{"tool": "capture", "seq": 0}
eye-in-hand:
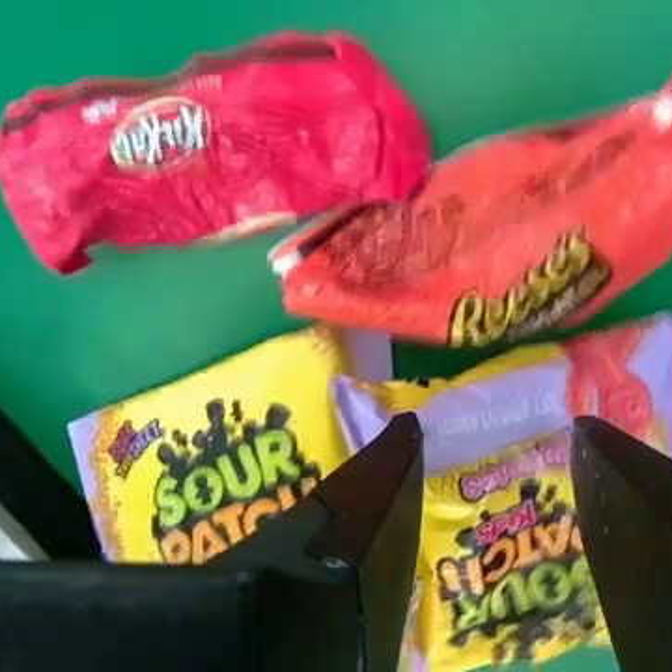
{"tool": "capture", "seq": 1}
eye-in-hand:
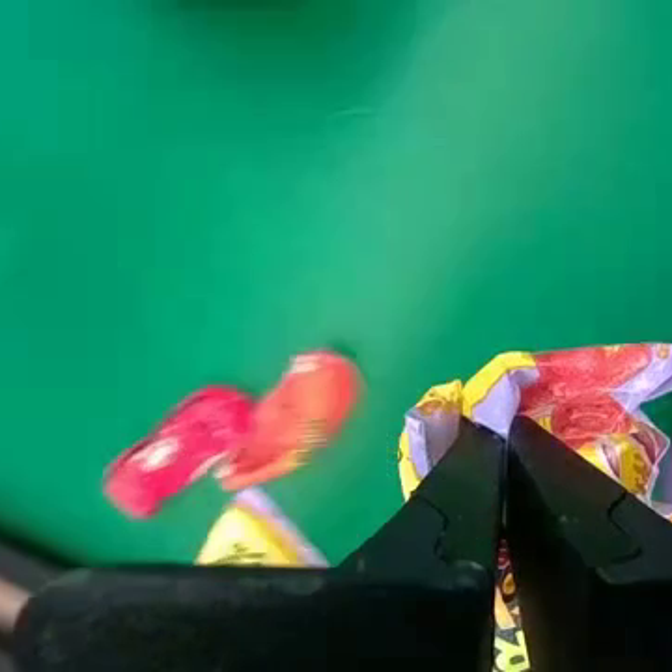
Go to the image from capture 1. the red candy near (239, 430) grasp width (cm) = 3
